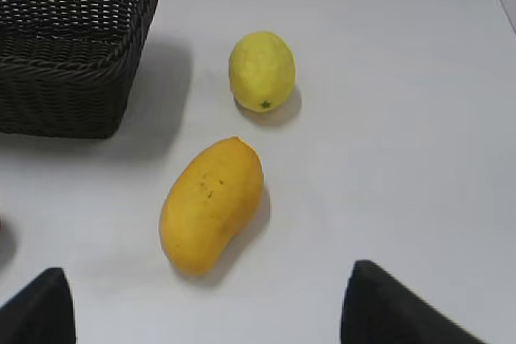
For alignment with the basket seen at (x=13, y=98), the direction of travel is left.
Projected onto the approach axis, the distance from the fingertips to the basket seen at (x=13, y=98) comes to 309 millimeters.
